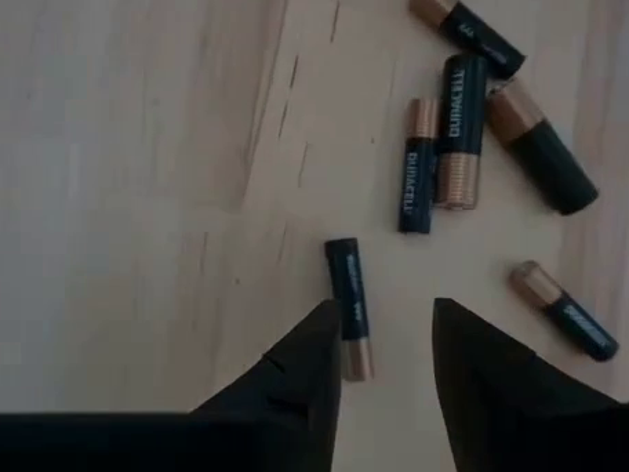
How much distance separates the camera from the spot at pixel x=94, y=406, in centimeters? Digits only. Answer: 12.6
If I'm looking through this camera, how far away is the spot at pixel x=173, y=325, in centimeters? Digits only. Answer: 13.1
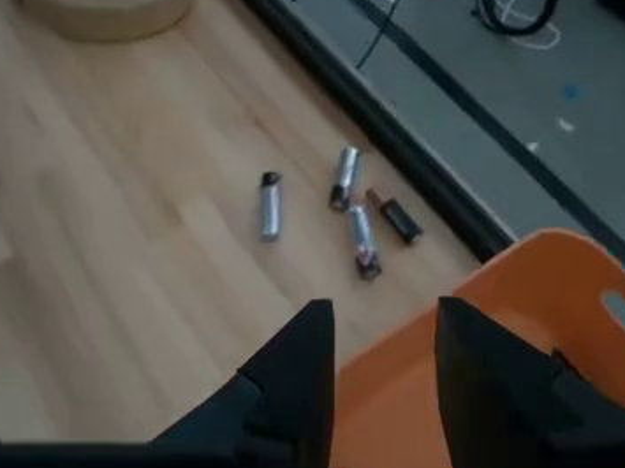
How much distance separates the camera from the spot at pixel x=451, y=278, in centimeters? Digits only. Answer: 38.5
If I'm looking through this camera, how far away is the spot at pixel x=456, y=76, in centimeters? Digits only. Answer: 180.3
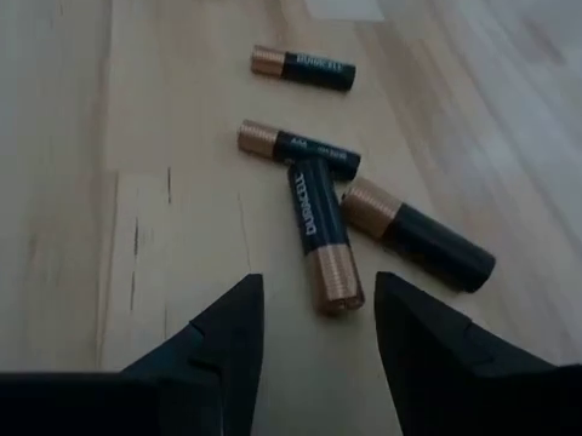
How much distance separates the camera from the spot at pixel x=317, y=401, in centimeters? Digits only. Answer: 9.8
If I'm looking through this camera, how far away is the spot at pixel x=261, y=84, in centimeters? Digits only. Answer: 15.8
